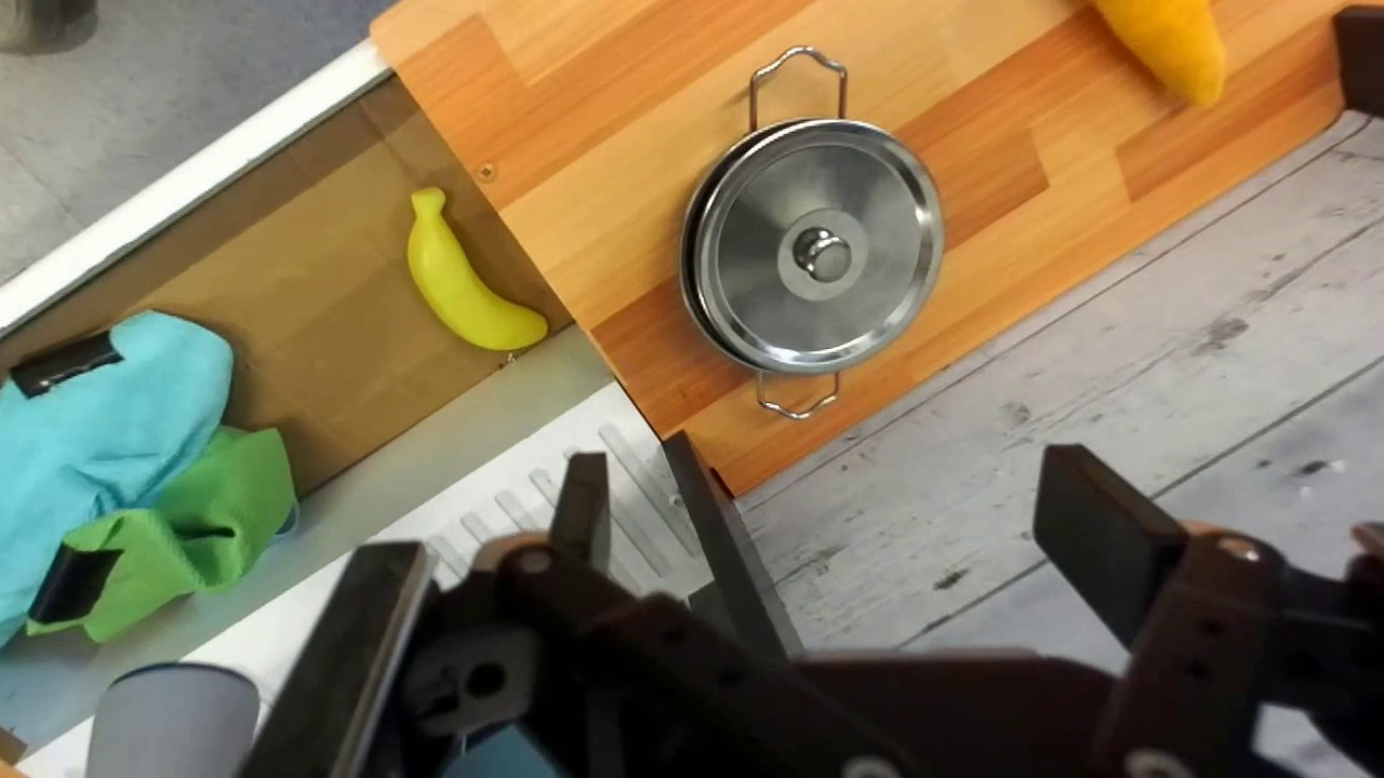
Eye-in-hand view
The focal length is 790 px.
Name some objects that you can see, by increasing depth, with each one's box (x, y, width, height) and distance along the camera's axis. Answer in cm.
1. silver metal pot: [681, 46, 262, 373], 28.6 cm
2. yellow banana: [1092, 0, 134, 106], 28.9 cm
3. green cloth: [27, 427, 268, 215], 35.8 cm
4. light blue cloth: [0, 311, 232, 333], 36.6 cm
5. yellow banana: [408, 187, 140, 164], 38.0 cm

